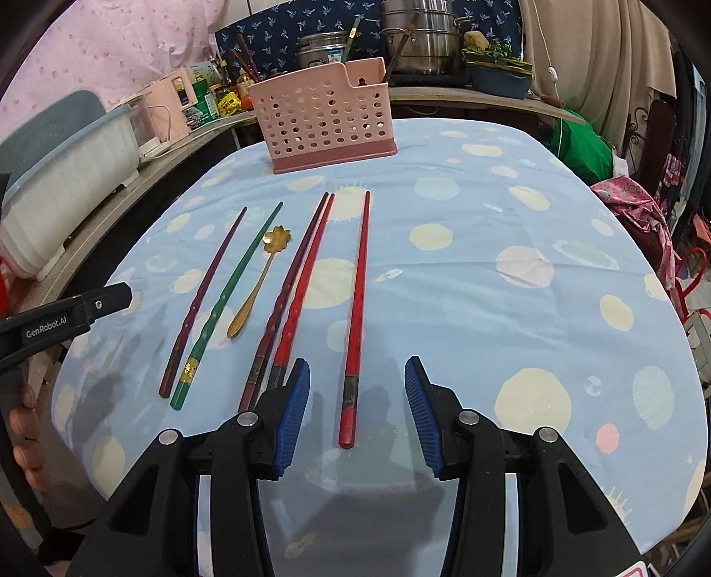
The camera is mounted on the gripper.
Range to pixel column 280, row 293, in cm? About 20.2 centimetres from the camera.
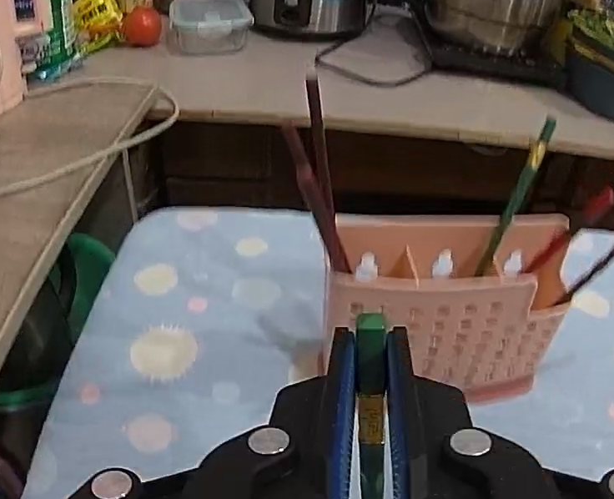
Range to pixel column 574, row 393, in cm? About 40.3 centimetres from the camera.
